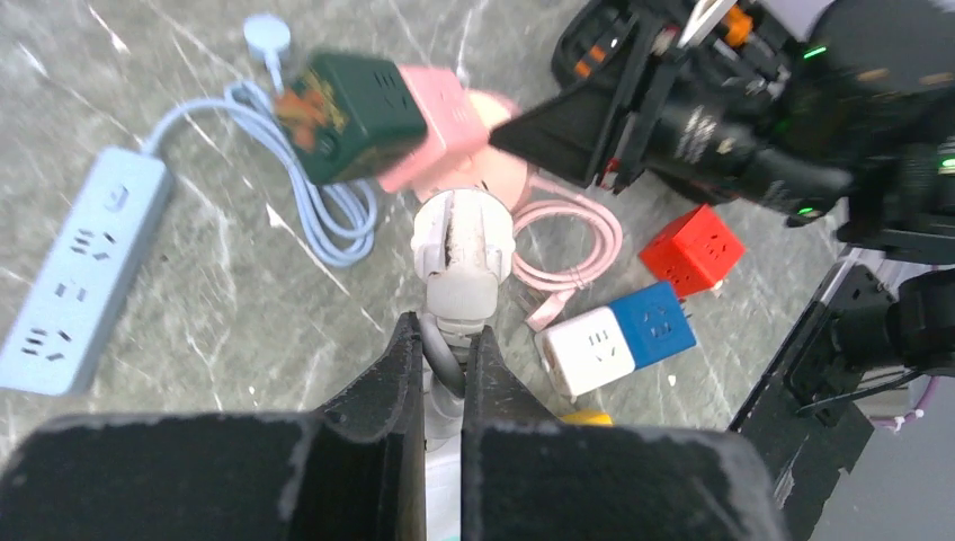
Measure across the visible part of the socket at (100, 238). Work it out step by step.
Real span ≈ 17.1 cm
Edges: (34, 391), (137, 154)
Apparent span = sqrt((137 - 34)^2 + (391 - 154)^2) = 258 px
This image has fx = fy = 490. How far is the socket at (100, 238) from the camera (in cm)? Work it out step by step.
Depth = focal length * real span / apparent span = 490 * 17.1 / 258 = 32.5 cm
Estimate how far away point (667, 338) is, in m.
0.395
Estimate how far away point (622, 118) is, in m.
0.289
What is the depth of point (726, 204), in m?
0.542
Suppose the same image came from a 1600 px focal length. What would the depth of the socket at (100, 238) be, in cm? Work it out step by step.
Depth = focal length * real span / apparent span = 1600 * 17.1 / 258 = 106.0 cm
